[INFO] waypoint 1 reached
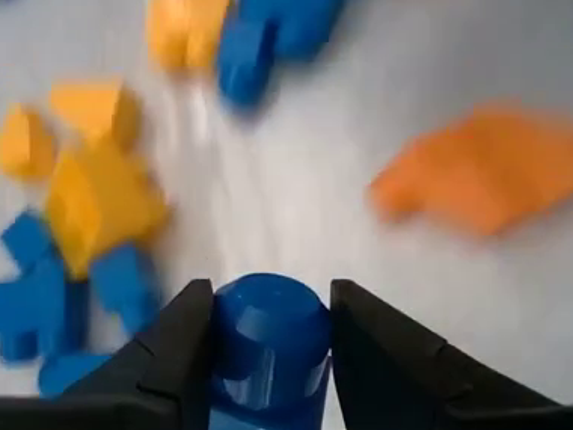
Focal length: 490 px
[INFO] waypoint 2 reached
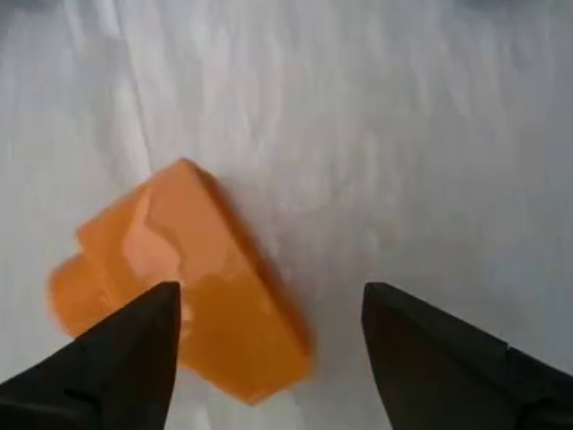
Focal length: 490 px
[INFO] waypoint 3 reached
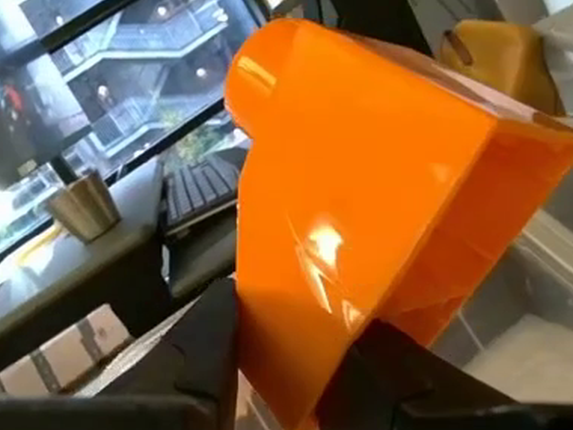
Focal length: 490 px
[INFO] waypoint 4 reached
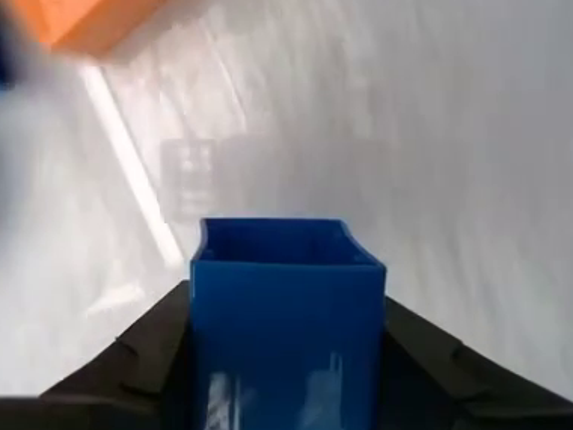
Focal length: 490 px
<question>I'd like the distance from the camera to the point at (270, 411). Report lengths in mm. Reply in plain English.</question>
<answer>The camera is 76 mm from the point at (270, 411).</answer>
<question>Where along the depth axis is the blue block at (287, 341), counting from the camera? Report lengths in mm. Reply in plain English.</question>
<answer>Depth: 75 mm.</answer>
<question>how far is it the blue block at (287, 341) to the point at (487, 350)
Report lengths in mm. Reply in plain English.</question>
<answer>It comes to 125 mm.</answer>
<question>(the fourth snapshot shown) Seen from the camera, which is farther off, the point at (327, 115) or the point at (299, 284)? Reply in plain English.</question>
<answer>Farther: the point at (327, 115)</answer>
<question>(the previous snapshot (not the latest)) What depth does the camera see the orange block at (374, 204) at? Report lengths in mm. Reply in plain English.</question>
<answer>That's 76 mm.</answer>
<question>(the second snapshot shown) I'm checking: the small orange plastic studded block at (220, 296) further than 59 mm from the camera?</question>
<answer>Yes</answer>
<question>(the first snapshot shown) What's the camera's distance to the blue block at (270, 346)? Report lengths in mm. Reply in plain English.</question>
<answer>Depth: 87 mm.</answer>
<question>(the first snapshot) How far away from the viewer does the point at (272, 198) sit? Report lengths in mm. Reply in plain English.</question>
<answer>Maybe 327 mm.</answer>
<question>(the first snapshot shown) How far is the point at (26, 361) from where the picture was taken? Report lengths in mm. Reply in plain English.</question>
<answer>Roughly 302 mm from the viewpoint.</answer>
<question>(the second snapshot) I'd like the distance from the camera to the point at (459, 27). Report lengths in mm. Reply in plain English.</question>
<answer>Depth: 155 mm.</answer>
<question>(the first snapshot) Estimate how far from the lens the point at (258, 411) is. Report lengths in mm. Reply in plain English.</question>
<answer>The point at (258, 411) sits about 92 mm away.</answer>
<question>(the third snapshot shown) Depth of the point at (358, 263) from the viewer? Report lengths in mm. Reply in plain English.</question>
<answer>Its depth is about 77 mm.</answer>
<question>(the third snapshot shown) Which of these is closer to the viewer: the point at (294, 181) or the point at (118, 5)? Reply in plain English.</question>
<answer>Should be the point at (294, 181).</answer>
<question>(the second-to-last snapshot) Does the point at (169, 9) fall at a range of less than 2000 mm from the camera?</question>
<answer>No</answer>
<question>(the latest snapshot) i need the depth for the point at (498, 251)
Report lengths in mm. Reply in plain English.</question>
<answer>About 169 mm from the camera.</answer>
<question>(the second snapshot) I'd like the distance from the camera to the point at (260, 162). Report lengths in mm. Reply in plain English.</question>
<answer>That's 156 mm.</answer>
